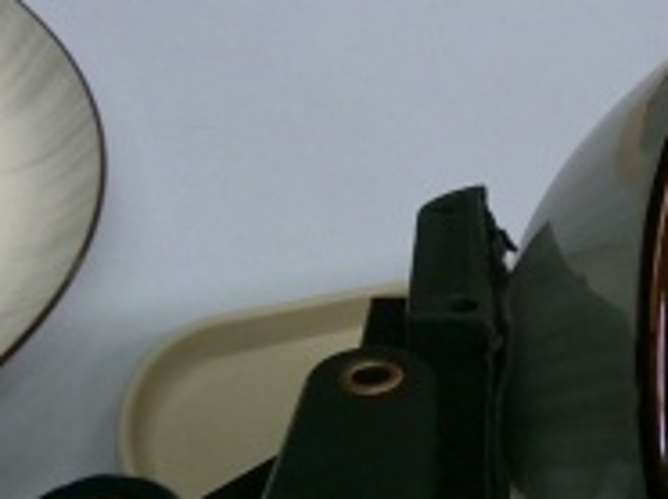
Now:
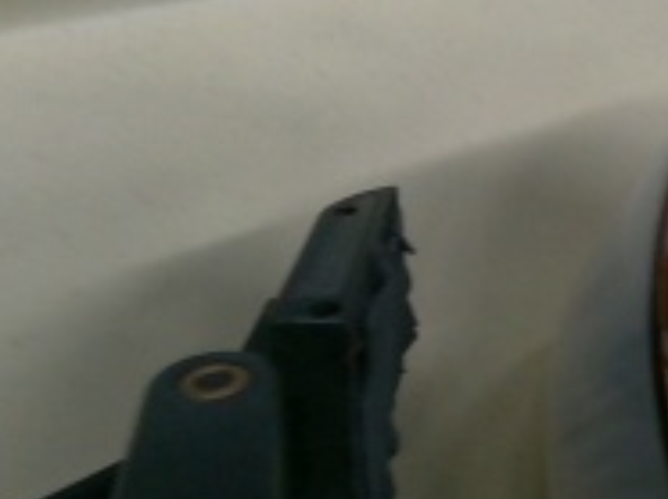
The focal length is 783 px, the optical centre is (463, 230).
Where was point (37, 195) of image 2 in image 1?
hidden
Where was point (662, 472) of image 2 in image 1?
on the gripper
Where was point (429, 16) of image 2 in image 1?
hidden
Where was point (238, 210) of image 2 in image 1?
hidden
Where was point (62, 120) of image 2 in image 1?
hidden
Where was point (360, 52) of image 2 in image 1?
hidden
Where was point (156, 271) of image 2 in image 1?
hidden
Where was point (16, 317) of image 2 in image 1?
out of view
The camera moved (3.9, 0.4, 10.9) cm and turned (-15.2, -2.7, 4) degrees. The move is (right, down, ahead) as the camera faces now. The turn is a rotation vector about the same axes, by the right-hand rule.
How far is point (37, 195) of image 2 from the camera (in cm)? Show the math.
Match in image 1: hidden, so can't triangulate
Depth ~ 12.0 cm
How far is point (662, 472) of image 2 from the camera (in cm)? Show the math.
Match in image 1: it moves with the camera, so can't triangulate
Depth ~ 7.4 cm
